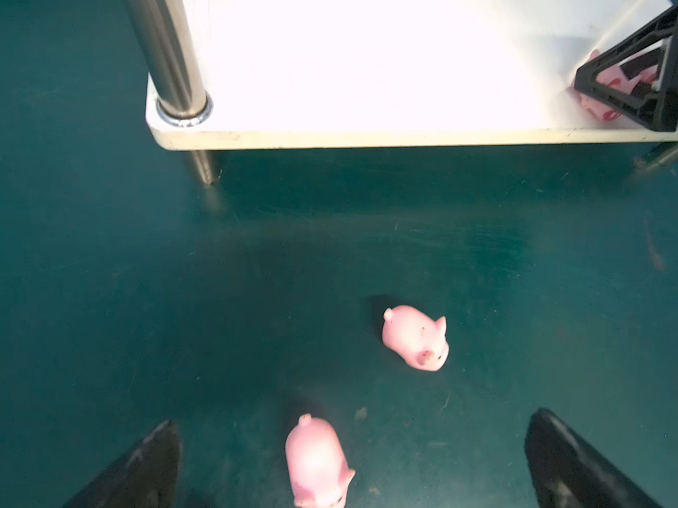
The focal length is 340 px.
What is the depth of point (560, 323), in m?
0.268
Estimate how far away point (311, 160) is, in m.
0.281
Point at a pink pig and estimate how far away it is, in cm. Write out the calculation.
Location: (322, 474)
Edges: (288, 466), (344, 457)
Span in the image = sqrt((344 - 288)^2 + (466 - 457)^2) = 57 px
True span: about 3.0 cm
Distance from the camera = focal length * true span / span in the image = 340 * 3.0 / 57 = 17.9 cm
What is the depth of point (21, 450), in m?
0.179
